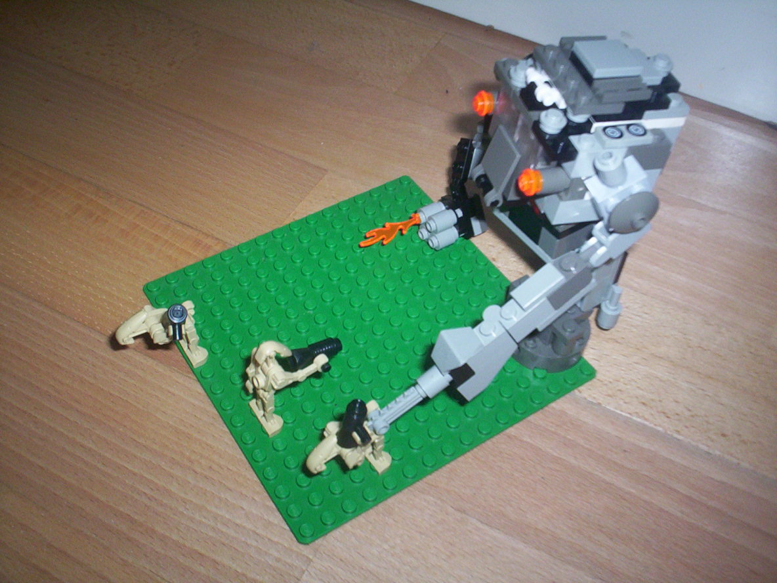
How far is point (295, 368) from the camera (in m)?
0.278
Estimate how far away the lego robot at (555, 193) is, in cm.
29.1
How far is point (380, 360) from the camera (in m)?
0.327
